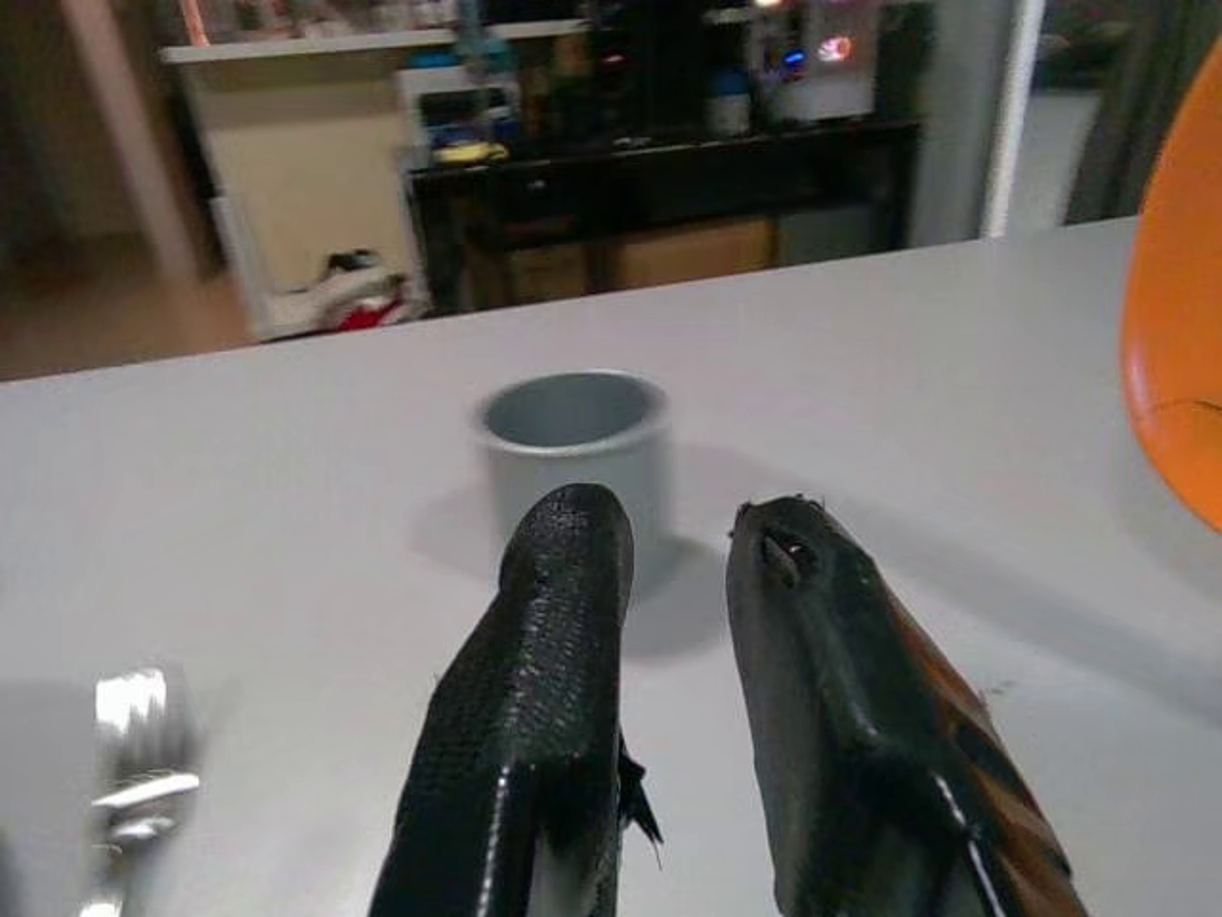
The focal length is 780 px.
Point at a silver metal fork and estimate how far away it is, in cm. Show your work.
Location: (146, 740)
Edge pixels: (102, 791), (190, 797)
Span in the image = sqrt((190 - 102)^2 + (797 - 791)^2) = 88 px
True span ≈ 3.2 cm
Depth = focal length * true span / span in the image = 780 * 3.2 / 88 = 28.4 cm
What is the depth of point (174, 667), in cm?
32.4
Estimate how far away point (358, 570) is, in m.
0.377
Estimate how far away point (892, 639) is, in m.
0.067
